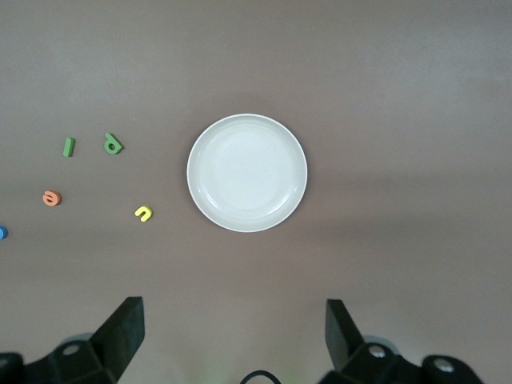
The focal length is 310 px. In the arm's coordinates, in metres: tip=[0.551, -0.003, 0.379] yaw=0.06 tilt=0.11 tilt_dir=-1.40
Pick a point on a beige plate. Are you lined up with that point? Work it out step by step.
Beige plate: pixel (246, 173)
Where the gripper would land: (246, 179)
Error right in the picture ≈ 0.001 m
Error up in the picture ≈ 0.010 m
Picture right, in the arm's axes = (cos(yaw), sin(yaw)) = (cos(0.06), sin(0.06)) = (0.998, 0.060)
Picture up, in the arm's axes = (-sin(yaw), cos(yaw)) = (-0.060, 0.998)
Move = error right × picture right + error up × picture up = 0.001 × (0.998, 0.060) + 0.010 × (-0.060, 0.998) = (0.000, 0.010) m
Target = tip + move = (0.551, -0.003) + (0.000, 0.010) = (0.551, 0.007) m
Length of the move = √(0.000² + 0.010²) = 0.010 m
Lined up (within 0.02 m)? 0.010 < 0.02, so yes
